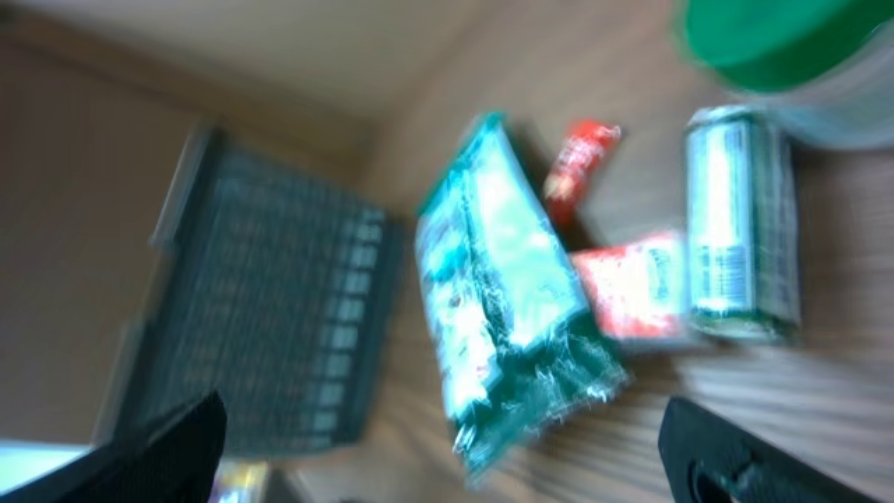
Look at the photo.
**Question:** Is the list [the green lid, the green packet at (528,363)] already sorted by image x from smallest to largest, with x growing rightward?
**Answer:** no

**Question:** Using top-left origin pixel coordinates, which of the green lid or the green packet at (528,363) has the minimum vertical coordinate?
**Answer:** the green lid

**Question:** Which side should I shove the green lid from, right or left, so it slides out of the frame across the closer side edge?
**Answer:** left

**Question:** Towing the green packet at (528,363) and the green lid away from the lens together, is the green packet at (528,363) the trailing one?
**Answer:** no

